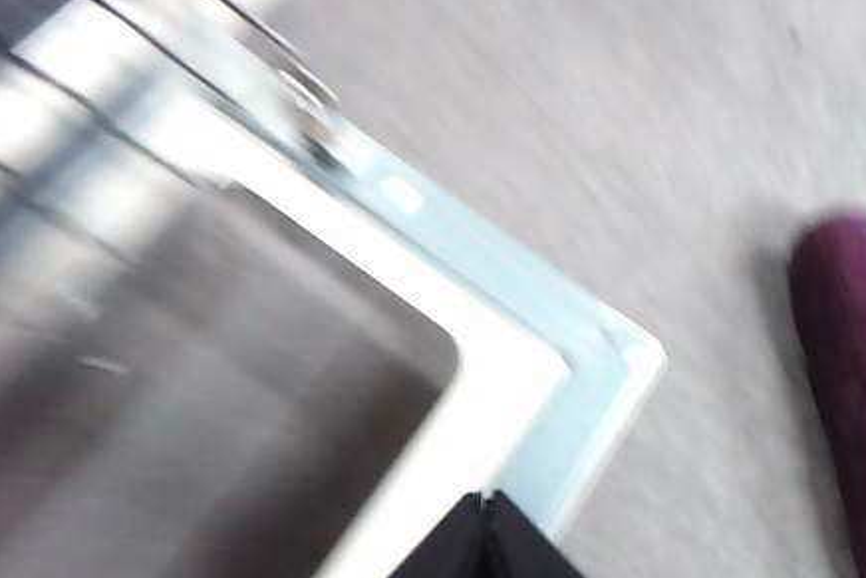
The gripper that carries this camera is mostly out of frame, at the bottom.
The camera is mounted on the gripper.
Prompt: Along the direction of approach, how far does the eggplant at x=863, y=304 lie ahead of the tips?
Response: I'd say 17.4 cm.

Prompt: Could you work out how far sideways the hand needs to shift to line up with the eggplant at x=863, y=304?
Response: My estimate is 12.2 cm to the right.

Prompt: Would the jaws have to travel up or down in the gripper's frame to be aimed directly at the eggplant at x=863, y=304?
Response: Move down.

